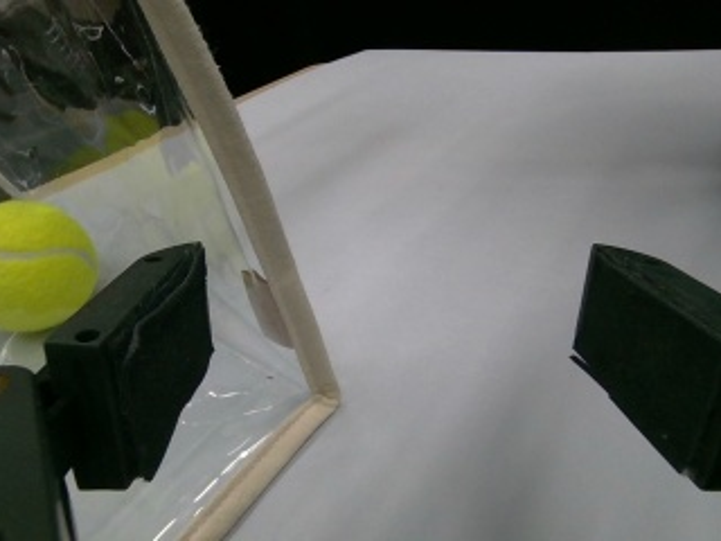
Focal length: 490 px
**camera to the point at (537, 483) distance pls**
15.8 centimetres from the camera.

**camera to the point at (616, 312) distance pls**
8.8 centimetres from the camera.

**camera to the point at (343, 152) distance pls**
40.0 centimetres from the camera.

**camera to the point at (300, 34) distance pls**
96.2 centimetres from the camera.

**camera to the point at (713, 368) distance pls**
6.9 centimetres from the camera.

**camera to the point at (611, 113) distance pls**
39.6 centimetres from the camera.

